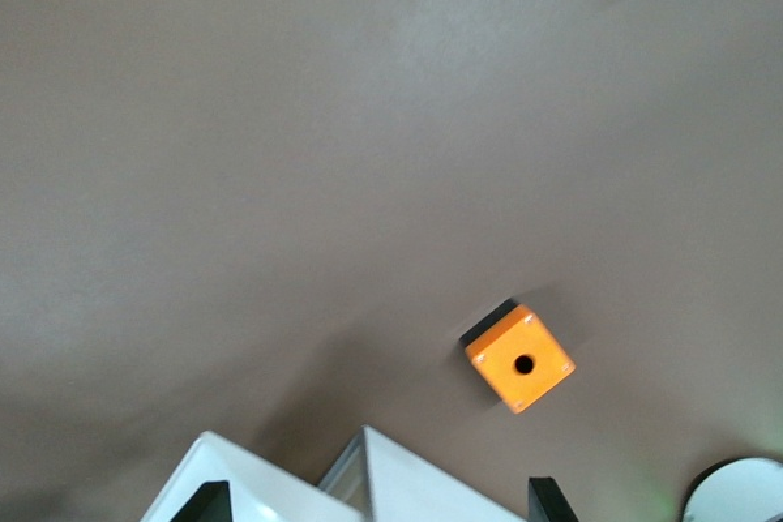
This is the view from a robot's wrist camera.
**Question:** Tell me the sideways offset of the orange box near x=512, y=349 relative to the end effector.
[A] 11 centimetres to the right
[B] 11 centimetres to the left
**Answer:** A

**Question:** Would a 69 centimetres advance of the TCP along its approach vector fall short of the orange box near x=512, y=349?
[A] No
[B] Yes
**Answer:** A

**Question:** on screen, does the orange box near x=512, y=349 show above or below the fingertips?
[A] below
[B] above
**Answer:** B

